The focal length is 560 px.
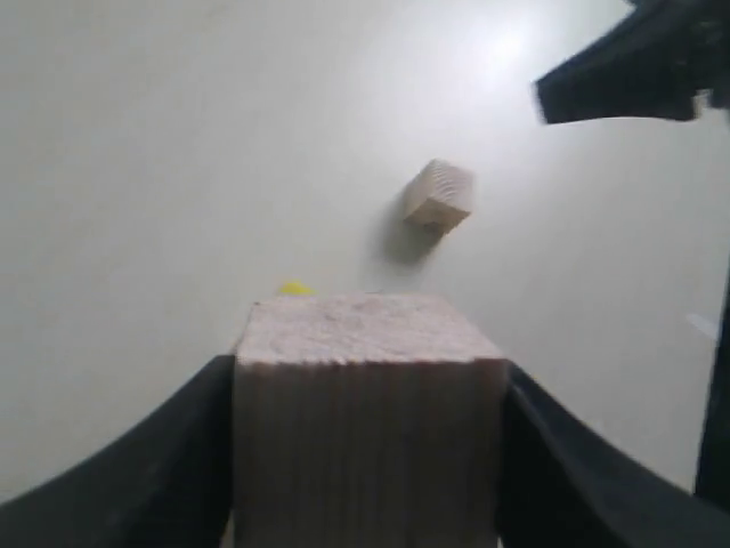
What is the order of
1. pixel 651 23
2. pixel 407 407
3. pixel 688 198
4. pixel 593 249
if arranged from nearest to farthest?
pixel 407 407, pixel 651 23, pixel 593 249, pixel 688 198

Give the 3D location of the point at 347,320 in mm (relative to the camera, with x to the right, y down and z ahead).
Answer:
(-3, 15, 115)

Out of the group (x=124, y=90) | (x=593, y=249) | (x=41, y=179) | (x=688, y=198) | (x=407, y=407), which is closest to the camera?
(x=407, y=407)

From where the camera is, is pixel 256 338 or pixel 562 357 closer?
pixel 256 338

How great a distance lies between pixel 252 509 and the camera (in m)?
0.065

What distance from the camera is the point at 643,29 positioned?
28.3 centimetres

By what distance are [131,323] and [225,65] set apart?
0.725ft

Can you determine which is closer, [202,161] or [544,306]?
[202,161]

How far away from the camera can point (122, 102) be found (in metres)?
0.402

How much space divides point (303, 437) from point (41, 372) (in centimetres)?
29.1

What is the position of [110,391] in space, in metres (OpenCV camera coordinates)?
(-0.145, 0.082, 0.325)

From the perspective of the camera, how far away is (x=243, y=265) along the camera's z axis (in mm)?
388

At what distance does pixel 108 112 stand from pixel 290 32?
176 mm

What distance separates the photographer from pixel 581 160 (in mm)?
583

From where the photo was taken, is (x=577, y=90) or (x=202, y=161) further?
(x=202, y=161)

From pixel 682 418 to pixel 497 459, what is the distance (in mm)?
481

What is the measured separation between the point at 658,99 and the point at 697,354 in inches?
13.34

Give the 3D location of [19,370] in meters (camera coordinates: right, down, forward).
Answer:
(-0.188, 0.067, 0.312)

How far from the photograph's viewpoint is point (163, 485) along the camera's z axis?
73mm

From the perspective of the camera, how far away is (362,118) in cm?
48.6

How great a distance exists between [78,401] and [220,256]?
122 millimetres

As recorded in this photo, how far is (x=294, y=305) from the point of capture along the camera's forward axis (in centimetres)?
12.5

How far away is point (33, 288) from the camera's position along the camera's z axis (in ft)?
1.089
